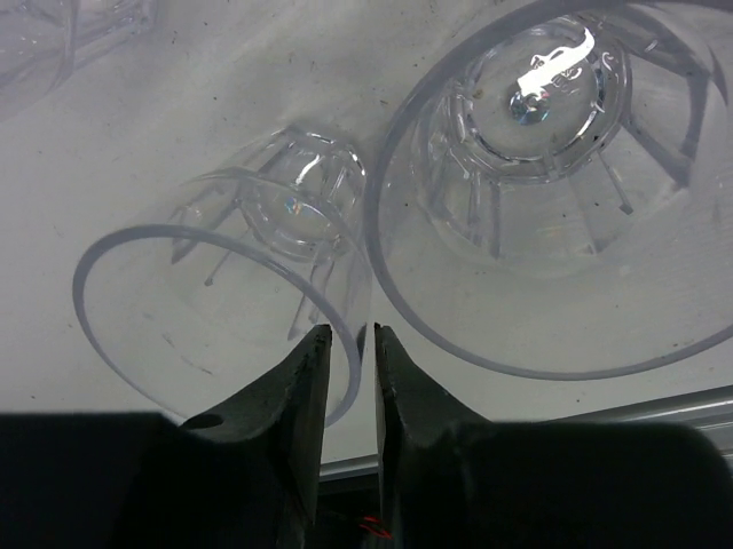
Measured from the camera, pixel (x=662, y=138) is 15.5 centimetres away.
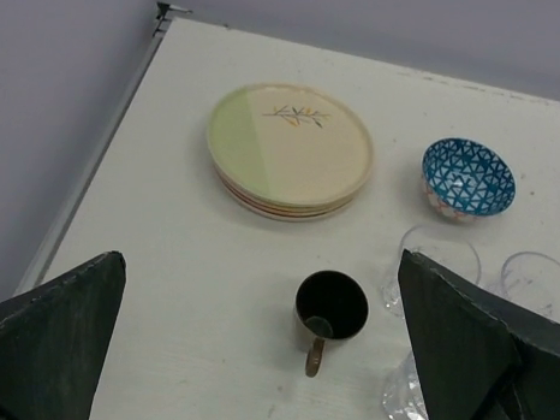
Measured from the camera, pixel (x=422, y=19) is 70.8 centimetres away.
